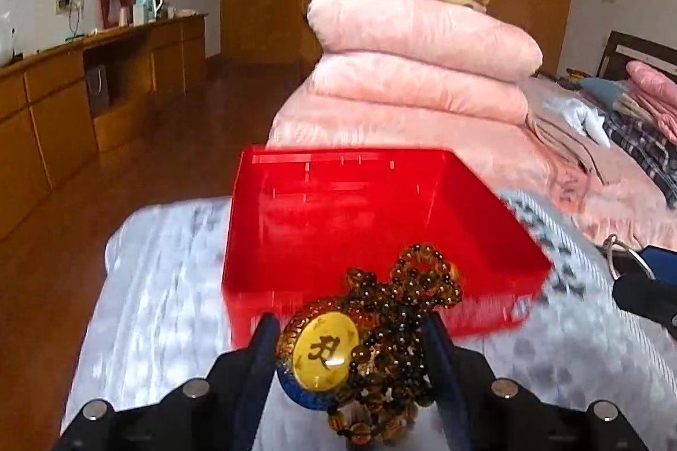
To fit around the round yellow pendant near (325, 345), the fingers should spread 2 cm.
Between the red plastic tray near (308, 214) and the round yellow pendant near (325, 345), the one closer to the camera is the round yellow pendant.
A straight line from the round yellow pendant near (325, 345) to the red plastic tray near (308, 214) would be 30 cm long.
